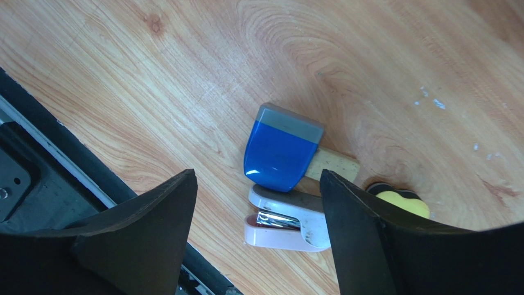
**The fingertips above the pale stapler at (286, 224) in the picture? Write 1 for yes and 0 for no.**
1.

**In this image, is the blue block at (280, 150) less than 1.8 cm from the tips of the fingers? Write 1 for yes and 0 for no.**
0

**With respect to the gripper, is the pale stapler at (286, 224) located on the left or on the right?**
Right.

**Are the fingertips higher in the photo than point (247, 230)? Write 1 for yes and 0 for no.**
1.

